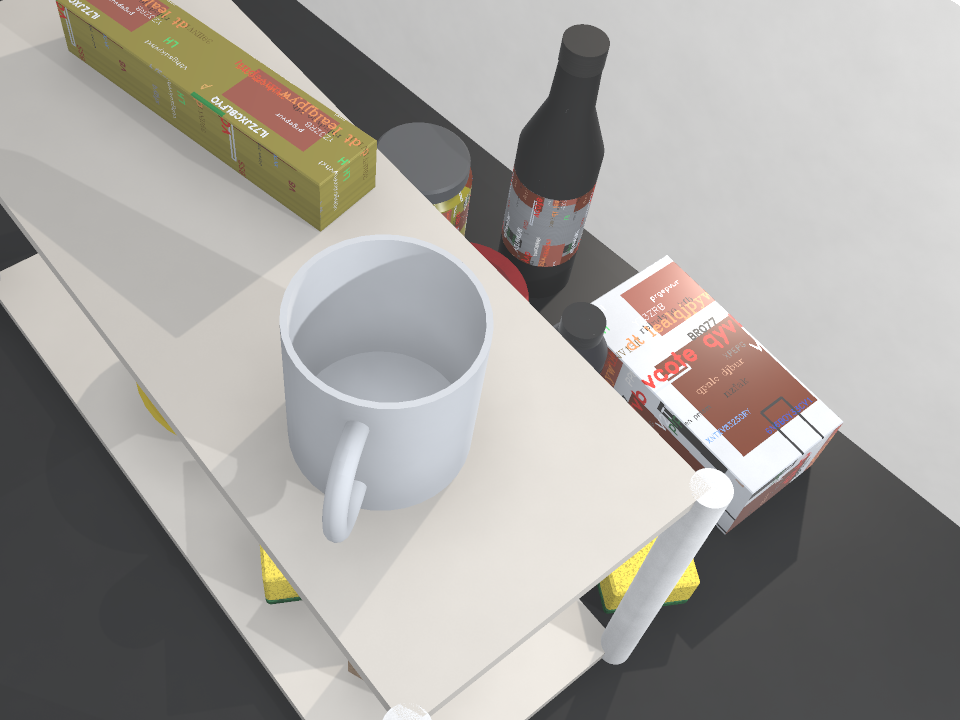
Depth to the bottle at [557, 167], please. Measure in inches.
about 29.8in
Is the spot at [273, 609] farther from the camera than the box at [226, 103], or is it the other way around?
the spot at [273, 609]
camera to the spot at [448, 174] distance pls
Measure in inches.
about 31.8in
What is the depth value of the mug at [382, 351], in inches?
about 21.8in
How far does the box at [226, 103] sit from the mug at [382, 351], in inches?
about 6.3in
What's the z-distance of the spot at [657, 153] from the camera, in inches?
about 46.4in
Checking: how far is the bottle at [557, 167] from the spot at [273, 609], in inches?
about 13.5in
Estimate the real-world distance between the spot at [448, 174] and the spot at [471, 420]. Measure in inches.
about 13.9in
